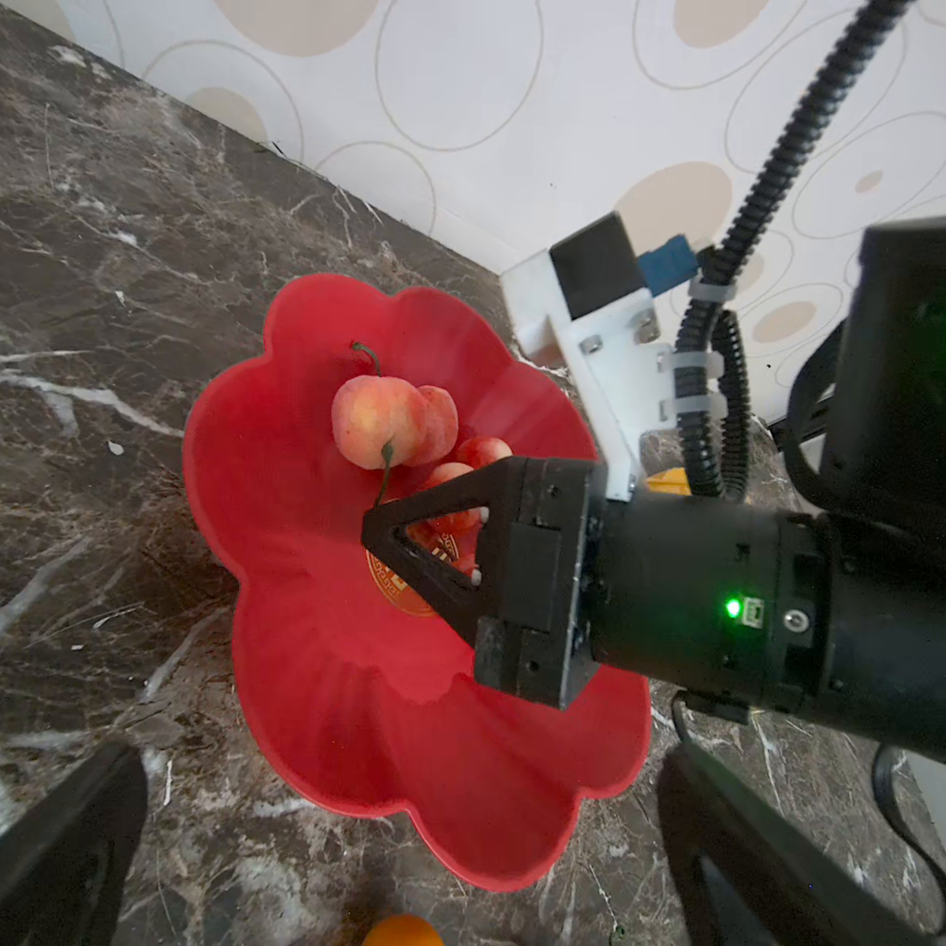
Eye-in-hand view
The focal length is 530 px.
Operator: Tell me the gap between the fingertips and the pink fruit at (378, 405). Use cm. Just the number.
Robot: 16.8
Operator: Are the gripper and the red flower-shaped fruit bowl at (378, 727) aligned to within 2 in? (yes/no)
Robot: No
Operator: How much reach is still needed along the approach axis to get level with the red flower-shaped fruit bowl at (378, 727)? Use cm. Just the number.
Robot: 8.3
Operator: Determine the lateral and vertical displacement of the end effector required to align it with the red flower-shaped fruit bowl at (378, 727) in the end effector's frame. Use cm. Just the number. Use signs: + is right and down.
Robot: -0.8, 9.2
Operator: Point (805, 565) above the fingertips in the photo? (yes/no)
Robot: Yes
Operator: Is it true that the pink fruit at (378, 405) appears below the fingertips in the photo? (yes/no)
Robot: No
